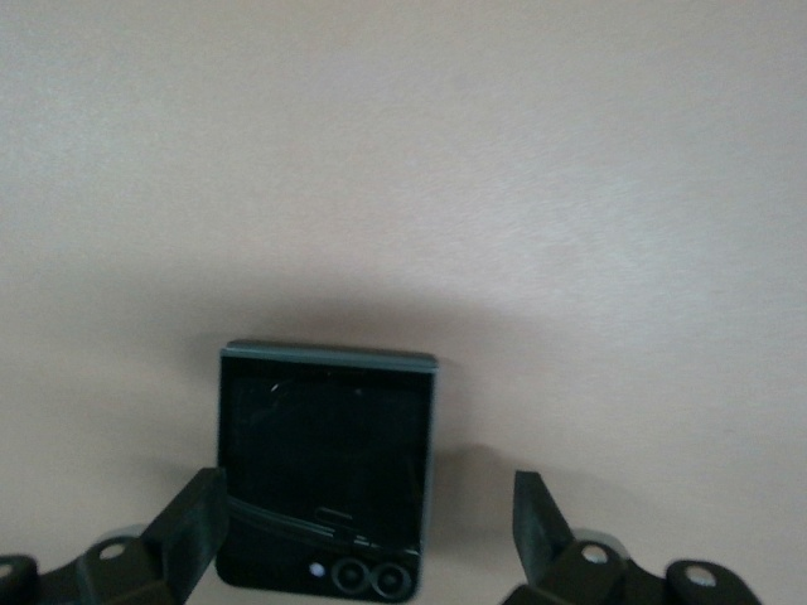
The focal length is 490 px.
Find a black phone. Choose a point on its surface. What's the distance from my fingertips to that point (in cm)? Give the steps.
Where the fingertips would meet: at (374, 482), depth: about 16.4 cm
Black phone: at (325, 425), depth: about 15.4 cm
Forward = object depth - fingertip depth = 15.4 - 16.4 = -1.0 cm
Right of the fingertips: about -1.5 cm
Down from the fingertips: about -2.2 cm
Total distance = sqrt(forward^2 + right^2 + down^2) = sqrt((-1.0)^2 + (-1.5)^2 + (-2.2)^2) = 2.8 cm
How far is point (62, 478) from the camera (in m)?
0.181
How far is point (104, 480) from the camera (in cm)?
18.0
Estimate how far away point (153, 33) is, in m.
0.173
